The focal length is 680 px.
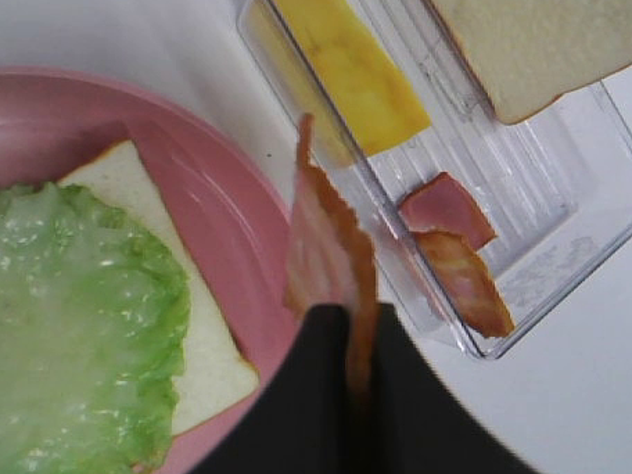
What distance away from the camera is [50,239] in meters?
0.244

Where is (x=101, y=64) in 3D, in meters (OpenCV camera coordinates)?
(-0.090, -0.072, 0.286)

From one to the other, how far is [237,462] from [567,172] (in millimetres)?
333

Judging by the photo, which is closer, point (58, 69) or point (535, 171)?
point (58, 69)

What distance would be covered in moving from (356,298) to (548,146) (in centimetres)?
28.6

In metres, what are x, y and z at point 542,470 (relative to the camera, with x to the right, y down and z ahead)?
(0.112, 0.114, 0.347)

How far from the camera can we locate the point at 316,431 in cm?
8.1

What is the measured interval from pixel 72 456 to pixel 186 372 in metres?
0.045

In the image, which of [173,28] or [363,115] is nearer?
[363,115]

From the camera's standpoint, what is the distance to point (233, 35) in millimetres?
307

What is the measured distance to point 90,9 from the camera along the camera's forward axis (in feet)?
0.941

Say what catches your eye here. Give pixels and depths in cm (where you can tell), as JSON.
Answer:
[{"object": "strip", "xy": [323, 247]}, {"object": "plate", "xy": [232, 205], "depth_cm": 28.5}]

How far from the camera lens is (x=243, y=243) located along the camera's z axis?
0.288m

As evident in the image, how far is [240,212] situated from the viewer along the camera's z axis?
285 millimetres

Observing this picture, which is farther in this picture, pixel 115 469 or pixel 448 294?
pixel 448 294

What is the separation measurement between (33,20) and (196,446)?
7.20 inches

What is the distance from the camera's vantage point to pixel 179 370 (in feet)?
0.845

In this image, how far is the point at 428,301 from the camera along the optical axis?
0.974ft
